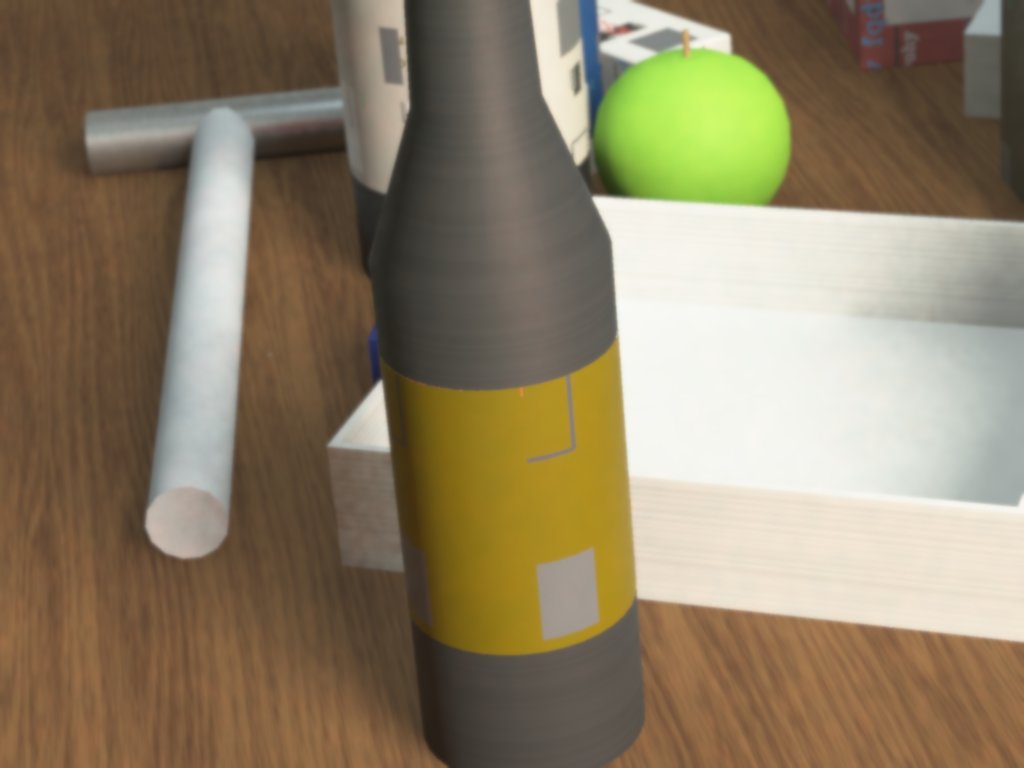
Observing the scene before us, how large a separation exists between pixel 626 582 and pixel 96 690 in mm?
163

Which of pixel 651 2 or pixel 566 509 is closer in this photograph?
pixel 566 509

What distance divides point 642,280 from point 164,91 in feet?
1.080

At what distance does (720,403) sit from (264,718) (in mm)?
210

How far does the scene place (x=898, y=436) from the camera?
2.706 feet

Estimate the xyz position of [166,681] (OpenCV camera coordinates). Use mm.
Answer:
(-97, 83, 739)

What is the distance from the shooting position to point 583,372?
636 millimetres

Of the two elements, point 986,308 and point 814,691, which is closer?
point 814,691

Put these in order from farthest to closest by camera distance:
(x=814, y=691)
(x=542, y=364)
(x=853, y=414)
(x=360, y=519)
(x=853, y=414) > (x=360, y=519) > (x=814, y=691) > (x=542, y=364)

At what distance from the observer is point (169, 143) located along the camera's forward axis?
1068 millimetres

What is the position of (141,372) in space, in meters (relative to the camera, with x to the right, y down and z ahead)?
(-0.129, -0.004, 0.917)

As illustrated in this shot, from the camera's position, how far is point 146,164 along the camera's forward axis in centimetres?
107.3

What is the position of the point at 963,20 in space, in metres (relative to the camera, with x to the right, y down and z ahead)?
(0.191, -0.154, 1.112)

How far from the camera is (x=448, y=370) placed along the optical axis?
629mm

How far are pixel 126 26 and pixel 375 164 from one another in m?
0.356

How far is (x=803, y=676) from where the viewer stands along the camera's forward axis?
0.715 m

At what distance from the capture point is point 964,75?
1058 mm

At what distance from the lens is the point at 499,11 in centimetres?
60.4

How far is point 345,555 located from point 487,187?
20.1 centimetres

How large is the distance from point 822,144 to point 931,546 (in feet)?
1.188

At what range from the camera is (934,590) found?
72.3 cm

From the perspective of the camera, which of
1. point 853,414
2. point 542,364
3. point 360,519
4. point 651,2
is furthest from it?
point 651,2
